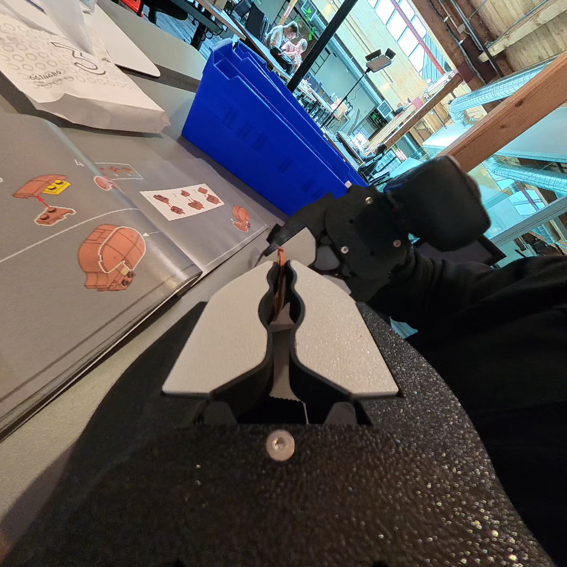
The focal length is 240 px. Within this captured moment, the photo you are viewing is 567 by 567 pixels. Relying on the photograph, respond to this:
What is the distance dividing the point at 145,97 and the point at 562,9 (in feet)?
15.870

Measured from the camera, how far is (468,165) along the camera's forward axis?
1471 millimetres

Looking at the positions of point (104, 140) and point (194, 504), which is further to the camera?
point (104, 140)

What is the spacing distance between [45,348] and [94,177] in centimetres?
10.1

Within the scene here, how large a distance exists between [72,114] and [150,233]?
5.76 inches

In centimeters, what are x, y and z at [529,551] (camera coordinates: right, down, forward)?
(4.1, 4.5, 4.0)

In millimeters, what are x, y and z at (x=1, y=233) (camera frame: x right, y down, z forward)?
(-131, -23, 110)

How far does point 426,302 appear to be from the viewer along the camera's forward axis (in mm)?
367

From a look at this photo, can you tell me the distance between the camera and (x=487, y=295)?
0.326 m

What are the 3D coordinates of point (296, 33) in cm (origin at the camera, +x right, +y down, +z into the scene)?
(21.4, -416.1, 395.4)

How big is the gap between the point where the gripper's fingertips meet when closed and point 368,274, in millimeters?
85

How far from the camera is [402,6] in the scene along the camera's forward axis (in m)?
4.747

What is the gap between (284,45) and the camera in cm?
397.3

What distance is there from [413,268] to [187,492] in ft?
1.169

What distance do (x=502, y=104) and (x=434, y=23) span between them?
4.919 m

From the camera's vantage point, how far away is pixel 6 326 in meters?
0.102

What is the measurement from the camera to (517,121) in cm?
131.7

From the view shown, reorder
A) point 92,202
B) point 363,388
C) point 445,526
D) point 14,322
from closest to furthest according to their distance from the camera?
1. point 445,526
2. point 363,388
3. point 14,322
4. point 92,202

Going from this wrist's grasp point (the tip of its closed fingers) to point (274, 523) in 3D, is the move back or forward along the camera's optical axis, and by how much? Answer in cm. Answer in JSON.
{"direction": "back", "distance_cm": 10.3}

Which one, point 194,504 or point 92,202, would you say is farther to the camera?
point 92,202

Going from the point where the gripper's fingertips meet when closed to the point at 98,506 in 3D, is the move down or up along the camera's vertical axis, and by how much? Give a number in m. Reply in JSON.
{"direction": "down", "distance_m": 0.049}

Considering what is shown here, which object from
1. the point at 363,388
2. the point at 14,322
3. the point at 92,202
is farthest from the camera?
the point at 92,202

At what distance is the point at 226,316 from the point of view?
87 millimetres

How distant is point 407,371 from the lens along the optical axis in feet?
0.223

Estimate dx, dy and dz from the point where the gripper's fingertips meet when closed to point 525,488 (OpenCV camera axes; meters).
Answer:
(0.202, 0.182, 0.055)

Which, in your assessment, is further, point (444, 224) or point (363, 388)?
point (444, 224)

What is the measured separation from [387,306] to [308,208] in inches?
10.13
